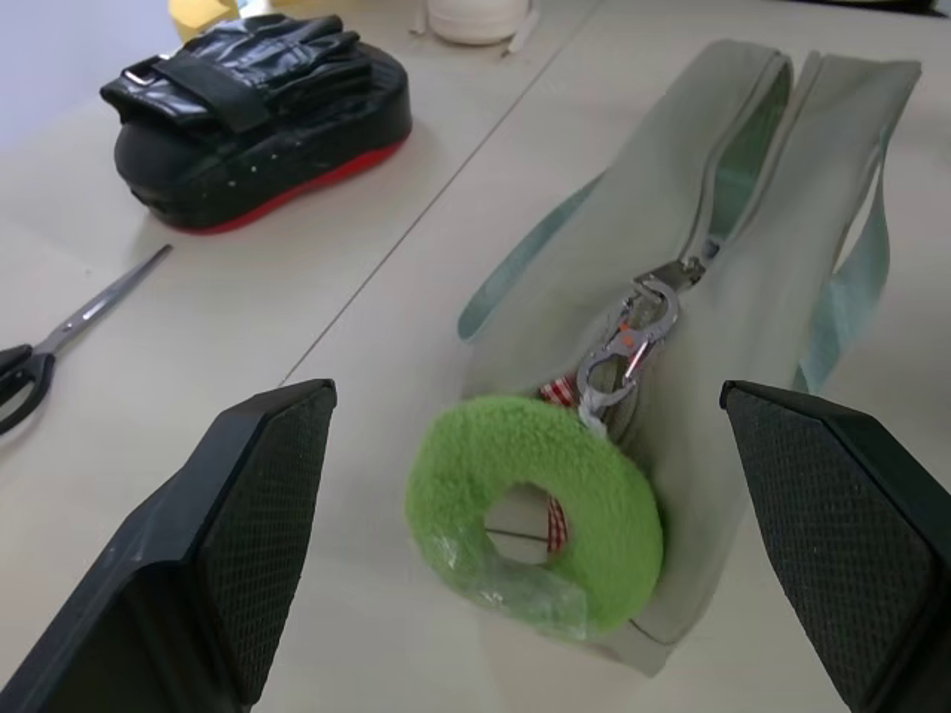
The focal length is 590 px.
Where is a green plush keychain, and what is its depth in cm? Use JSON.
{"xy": [494, 444], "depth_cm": 13.8}
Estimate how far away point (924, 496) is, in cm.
6.3
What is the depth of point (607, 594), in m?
0.143
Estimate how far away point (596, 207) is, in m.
0.199
